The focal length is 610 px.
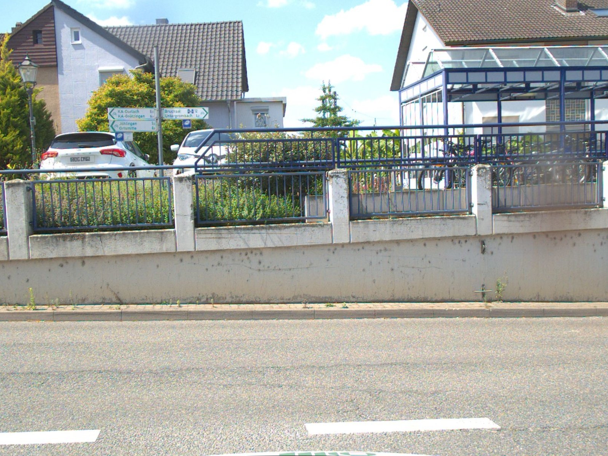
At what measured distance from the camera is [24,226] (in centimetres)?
947

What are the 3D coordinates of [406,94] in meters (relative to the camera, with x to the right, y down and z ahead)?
(2.61, -3.25, 15.66)

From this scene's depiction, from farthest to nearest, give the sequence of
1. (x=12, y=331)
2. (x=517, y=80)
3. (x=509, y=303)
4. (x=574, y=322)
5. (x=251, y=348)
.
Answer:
(x=517, y=80) → (x=509, y=303) → (x=574, y=322) → (x=12, y=331) → (x=251, y=348)

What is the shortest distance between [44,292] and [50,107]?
21.9 metres

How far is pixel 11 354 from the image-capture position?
694 cm

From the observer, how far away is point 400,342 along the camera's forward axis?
7992 millimetres

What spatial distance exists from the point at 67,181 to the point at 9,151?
1477 cm

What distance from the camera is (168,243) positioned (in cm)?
976

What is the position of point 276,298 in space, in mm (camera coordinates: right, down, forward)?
(-465, 1112, 10211)

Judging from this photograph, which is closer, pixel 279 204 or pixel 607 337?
pixel 607 337

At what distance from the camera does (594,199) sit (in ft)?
37.2

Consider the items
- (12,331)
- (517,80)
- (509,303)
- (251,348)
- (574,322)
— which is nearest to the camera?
(251,348)

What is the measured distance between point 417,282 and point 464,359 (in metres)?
3.56

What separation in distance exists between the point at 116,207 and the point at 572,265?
8.06m

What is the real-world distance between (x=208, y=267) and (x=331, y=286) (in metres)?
2.08

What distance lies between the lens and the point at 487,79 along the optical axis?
13403mm

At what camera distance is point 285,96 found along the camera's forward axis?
3110cm

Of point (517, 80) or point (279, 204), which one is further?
point (517, 80)

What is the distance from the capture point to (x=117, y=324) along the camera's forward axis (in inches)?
356

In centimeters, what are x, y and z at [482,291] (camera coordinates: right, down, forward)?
(312, 105, 1078)

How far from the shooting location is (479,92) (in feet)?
48.7

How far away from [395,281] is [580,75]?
698cm
